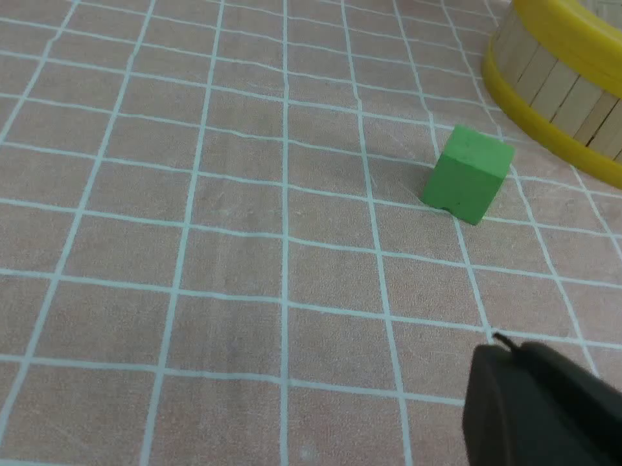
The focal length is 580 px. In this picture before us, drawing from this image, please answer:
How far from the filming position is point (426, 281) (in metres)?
0.288

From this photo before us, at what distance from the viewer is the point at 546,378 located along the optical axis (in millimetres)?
102

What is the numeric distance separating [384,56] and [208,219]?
23.0 cm

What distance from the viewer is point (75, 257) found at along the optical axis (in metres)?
0.248

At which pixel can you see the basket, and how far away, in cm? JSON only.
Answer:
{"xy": [589, 109], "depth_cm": 37.6}

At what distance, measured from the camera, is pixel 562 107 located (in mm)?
388

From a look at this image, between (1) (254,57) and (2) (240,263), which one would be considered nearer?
(2) (240,263)

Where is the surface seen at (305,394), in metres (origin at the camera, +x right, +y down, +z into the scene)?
(-0.002, 0.064, 0.229)

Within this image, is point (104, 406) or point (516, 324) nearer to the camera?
point (104, 406)

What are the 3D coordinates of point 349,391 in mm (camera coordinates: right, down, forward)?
(15, 64, 234)

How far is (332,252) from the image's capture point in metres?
0.288

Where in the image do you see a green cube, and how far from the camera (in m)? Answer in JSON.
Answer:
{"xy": [468, 174], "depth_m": 0.311}

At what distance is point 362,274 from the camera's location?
0.281 m

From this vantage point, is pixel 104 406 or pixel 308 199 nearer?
pixel 104 406

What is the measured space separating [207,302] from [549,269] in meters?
0.184

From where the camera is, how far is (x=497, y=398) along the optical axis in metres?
0.097

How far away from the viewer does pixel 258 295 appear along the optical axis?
257mm

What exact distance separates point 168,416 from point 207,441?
0.66 inches

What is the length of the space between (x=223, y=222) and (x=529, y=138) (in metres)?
0.235
